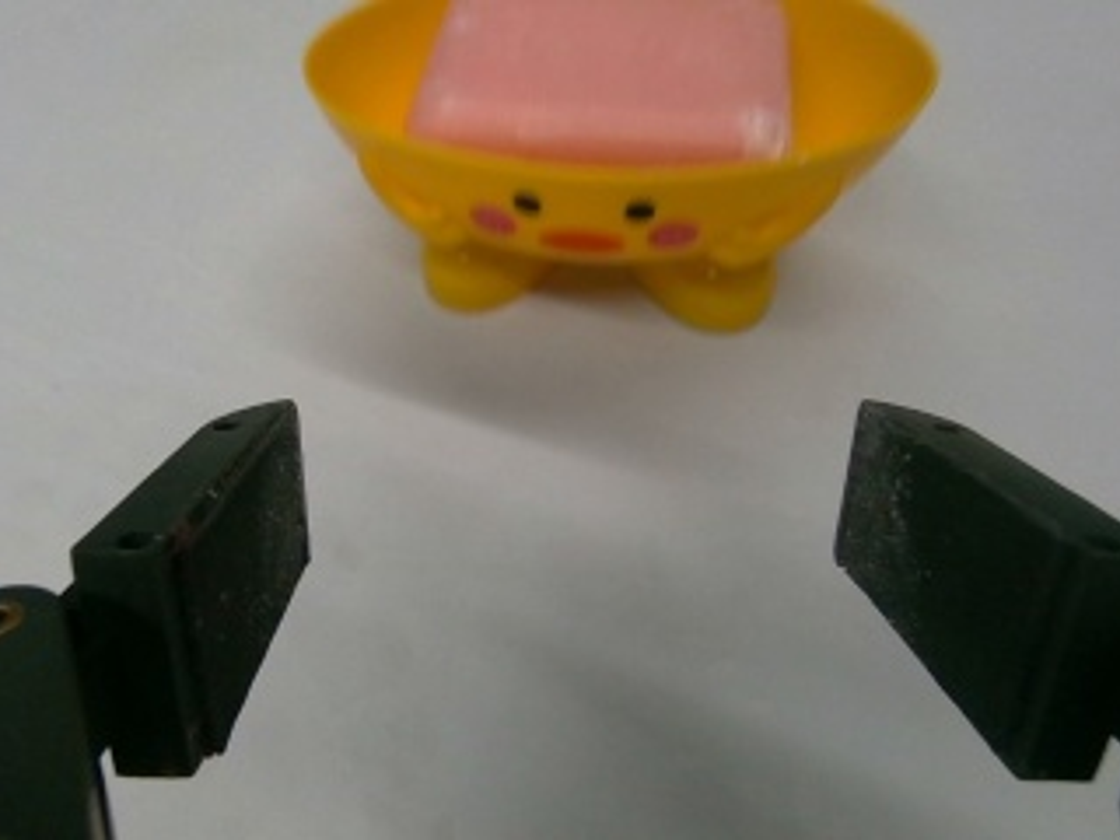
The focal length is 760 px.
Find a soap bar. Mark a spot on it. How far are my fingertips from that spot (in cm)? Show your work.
Where the fingertips would meet: at (569, 478), depth ~ 11.2 cm
Soap bar: at (617, 82), depth ~ 15.1 cm
Ahead = object depth - fingertip depth = 15.1 - 11.2 = 3.9 cm
Right of the fingertips ~ 1.3 cm
Down from the fingertips ~ -7.6 cm
Total distance = sqrt(ahead**2 + right**2 + down**2) = sqrt(3.9**2 + 1.3**2 + (-7.6)**2) = 8.6 cm
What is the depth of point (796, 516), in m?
0.16
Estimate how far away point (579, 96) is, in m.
0.15
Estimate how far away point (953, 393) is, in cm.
17.2
